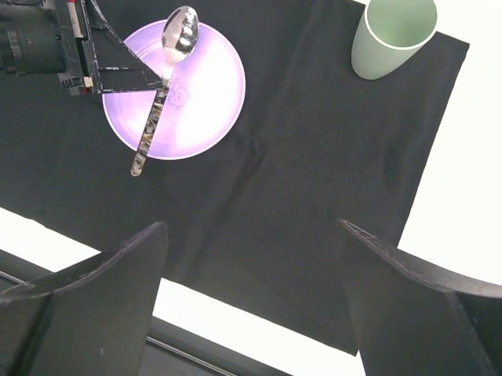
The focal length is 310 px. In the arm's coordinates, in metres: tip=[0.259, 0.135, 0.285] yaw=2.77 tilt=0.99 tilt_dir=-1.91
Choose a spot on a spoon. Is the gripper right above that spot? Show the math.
Spoon: pixel (180, 34)
Where the gripper would land: (261, 226)
Offset right in the picture ≈ -0.098 m
Offset up in the picture ≈ 0.237 m
Picture right, in the arm's axes = (cos(yaw), sin(yaw)) = (cos(2.77), sin(2.77)) = (-0.932, 0.363)
Picture up, in the arm's axes = (-sin(yaw), cos(yaw)) = (-0.363, -0.932)
Move = offset right * picture right + offset up * picture up = -0.098 * (-0.932, 0.363) + 0.237 * (-0.363, -0.932) = (0.005, -0.256) m
Target = tip + move = (0.259, 0.135) + (0.005, -0.256) = (0.264, -0.121) m
Distance to move = sqrt(0.005^2 + (-0.256)^2) = 0.256 m
Lined up (within 0.02 m)? 0.256 >= 0.02, so no
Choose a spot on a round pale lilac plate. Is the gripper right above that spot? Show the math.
Round pale lilac plate: pixel (205, 101)
Where the gripper would land: (261, 226)
Offset right in the picture ≈ -0.079 m
Offset up in the picture ≈ 0.176 m
Picture right, in the arm's axes = (cos(yaw), sin(yaw)) = (cos(2.77), sin(2.77)) = (-0.932, 0.363)
Picture up, in the arm's axes = (-sin(yaw), cos(yaw)) = (-0.363, -0.932)
Move = offset right * picture right + offset up * picture up = -0.079 * (-0.932, 0.363) + 0.176 * (-0.363, -0.932) = (0.010, -0.193) m
Target = tip + move = (0.259, 0.135) + (0.010, -0.193) = (0.269, -0.058) m
Distance to move = sqrt(0.010^2 + (-0.193)^2) = 0.193 m
Lined up (within 0.02 m)? 0.193 >= 0.02, so no
